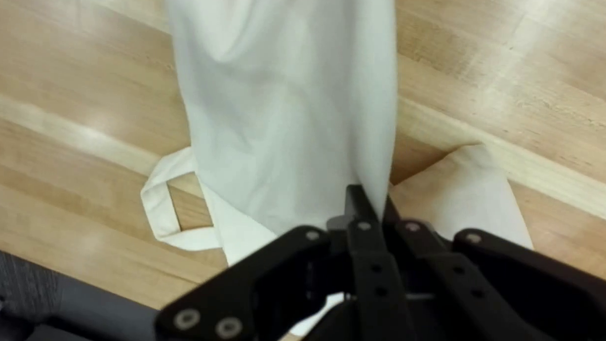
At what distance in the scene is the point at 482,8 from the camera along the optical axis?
0.239 meters

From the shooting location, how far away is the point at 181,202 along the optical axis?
345 millimetres

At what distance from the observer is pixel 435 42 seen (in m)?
0.252

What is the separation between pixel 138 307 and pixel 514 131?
2.139 metres

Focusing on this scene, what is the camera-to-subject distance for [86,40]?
0.285 metres

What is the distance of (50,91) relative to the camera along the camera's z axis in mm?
310

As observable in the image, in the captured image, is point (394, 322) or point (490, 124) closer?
point (394, 322)

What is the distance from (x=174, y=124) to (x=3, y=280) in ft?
7.963

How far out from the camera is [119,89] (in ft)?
0.986

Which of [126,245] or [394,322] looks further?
[126,245]

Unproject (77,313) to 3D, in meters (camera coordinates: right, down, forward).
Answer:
(-1.286, 0.813, 2.068)

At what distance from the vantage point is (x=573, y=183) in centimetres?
28.7

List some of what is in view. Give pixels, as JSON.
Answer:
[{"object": "cream cloth bag", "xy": [283, 132]}]

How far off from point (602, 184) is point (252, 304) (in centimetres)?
31.6

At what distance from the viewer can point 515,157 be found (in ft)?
0.928

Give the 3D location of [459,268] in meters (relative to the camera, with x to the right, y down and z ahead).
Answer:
(0.042, 0.026, 0.097)

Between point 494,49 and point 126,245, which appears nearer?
point 494,49

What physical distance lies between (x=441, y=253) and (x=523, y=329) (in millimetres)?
33
